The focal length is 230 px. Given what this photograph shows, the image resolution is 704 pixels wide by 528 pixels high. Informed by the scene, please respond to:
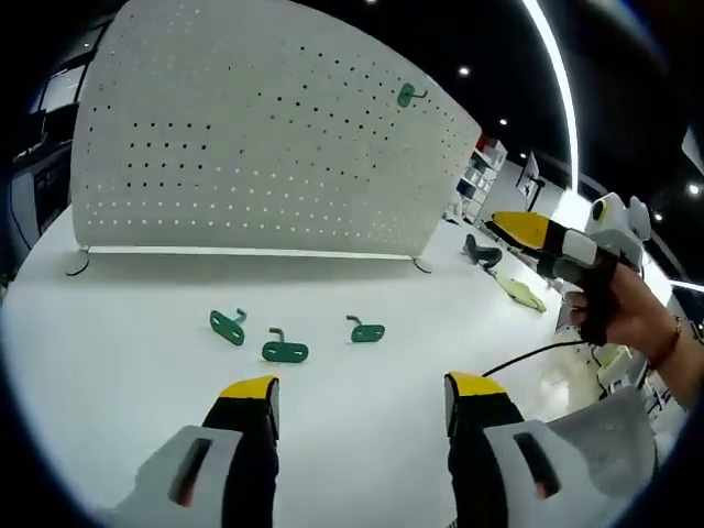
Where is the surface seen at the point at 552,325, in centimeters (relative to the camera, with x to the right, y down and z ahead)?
(71.5, 20.5, 61.2)

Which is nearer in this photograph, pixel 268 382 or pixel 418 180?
pixel 268 382

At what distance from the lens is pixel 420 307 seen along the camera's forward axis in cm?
39.0

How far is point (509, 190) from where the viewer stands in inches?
165.27

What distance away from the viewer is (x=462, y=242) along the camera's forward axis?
3.404ft

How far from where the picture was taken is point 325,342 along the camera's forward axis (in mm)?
248

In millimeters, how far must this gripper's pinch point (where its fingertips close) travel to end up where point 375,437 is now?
110

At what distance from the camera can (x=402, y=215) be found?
45.3 cm

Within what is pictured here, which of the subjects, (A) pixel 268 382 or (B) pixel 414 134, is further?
(B) pixel 414 134

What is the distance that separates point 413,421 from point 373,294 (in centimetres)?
21.2

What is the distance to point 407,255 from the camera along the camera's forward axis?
1.884 ft

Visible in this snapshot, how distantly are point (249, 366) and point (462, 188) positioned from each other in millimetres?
4707

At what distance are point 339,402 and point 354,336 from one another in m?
0.085

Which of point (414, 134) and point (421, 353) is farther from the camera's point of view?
point (414, 134)

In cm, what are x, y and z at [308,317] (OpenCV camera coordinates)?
(-5.9, 5.8, 27.3)

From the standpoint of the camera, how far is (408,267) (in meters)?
0.517

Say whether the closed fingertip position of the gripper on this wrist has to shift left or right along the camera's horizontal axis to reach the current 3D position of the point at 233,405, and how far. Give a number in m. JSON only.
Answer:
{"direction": "left", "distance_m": 0.049}

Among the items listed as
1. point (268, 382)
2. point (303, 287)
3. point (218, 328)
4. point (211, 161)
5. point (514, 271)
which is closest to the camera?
point (268, 382)

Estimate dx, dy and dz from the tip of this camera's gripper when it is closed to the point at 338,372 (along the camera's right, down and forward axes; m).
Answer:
(-0.017, 0.054, 0.096)

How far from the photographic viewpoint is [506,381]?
0.288 metres

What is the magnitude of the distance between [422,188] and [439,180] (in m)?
0.049

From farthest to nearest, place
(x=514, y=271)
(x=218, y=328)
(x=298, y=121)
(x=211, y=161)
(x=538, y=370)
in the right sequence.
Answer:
(x=514, y=271) > (x=538, y=370) > (x=298, y=121) > (x=211, y=161) > (x=218, y=328)

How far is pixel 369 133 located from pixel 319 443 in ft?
1.257

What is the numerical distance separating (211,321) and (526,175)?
221.7 cm

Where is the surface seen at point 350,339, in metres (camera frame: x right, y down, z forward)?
(-0.009, 0.083, 0.268)

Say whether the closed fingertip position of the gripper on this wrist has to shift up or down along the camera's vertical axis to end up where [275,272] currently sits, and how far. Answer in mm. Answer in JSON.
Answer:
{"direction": "up", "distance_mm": 46}

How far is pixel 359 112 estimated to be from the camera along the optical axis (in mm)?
278
